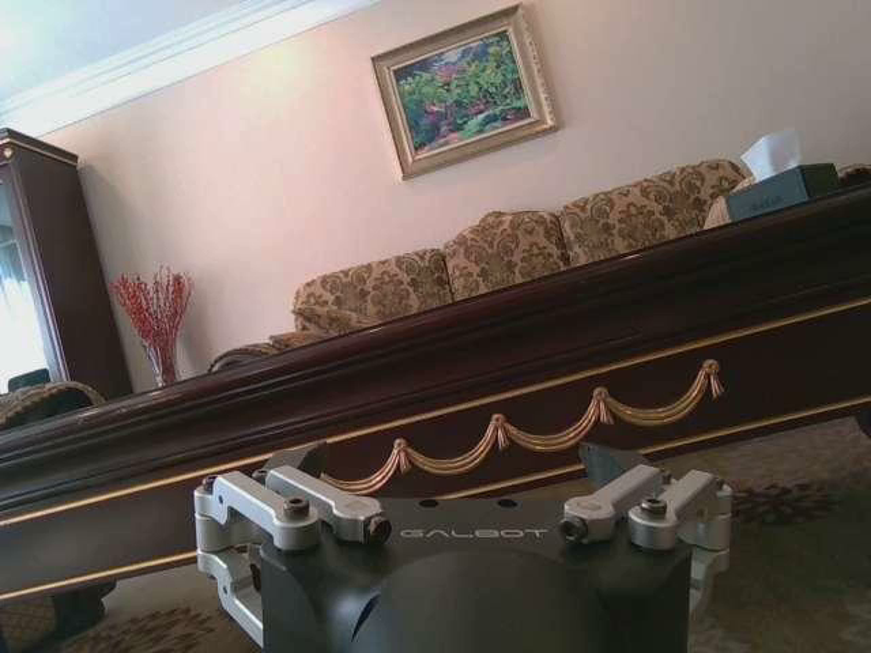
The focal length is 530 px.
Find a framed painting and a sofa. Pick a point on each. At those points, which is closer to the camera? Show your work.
Framed painting: pixel (463, 89), depth ≈ 264.5 cm
Sofa: pixel (517, 252), depth ≈ 231.4 cm
Compare the depths: 231.4 < 264.5
Closer: sofa
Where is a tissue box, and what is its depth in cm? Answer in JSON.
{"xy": [779, 188], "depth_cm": 82.1}
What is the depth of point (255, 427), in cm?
60.2
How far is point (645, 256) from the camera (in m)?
0.503
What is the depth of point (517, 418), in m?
0.557
